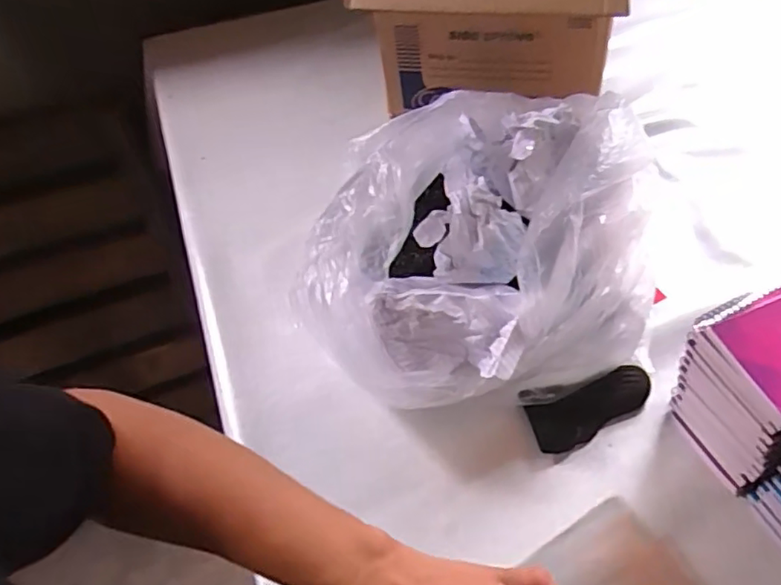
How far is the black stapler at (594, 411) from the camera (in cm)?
53.4
